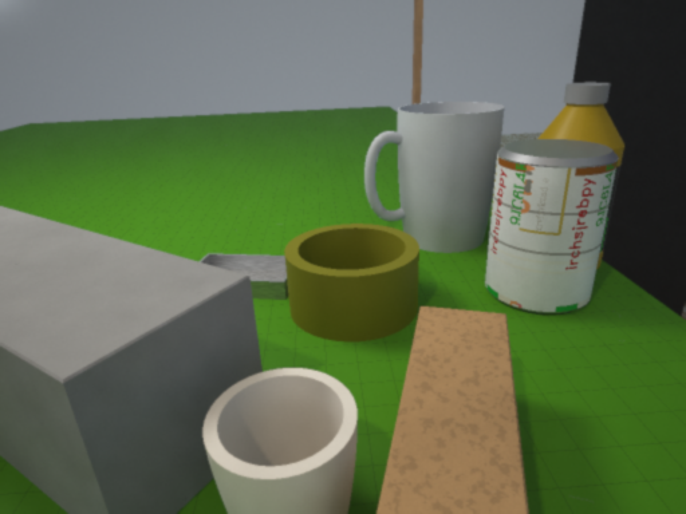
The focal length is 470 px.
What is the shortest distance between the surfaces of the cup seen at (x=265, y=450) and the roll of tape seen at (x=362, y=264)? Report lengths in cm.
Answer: 10.0 cm.
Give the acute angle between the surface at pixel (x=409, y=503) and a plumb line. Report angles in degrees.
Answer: 90°.
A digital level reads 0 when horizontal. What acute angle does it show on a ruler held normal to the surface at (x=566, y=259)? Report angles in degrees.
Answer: 0°.
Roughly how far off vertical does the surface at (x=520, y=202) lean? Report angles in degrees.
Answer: 0°.
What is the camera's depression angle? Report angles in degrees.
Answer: 24°.
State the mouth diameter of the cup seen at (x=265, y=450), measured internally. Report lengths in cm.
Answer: 4.6 cm.
